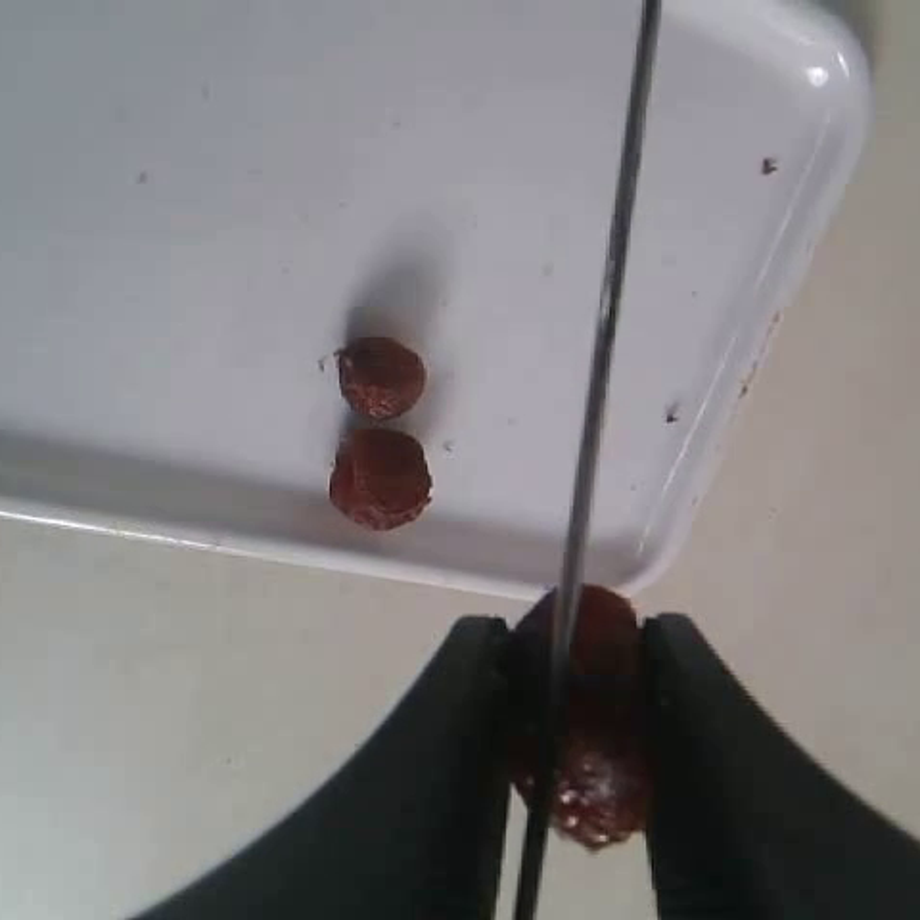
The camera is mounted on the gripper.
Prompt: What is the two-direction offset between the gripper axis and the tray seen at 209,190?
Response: left: 8.7 centimetres; up: 4.6 centimetres

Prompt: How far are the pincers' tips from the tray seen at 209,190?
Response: 16.9 centimetres

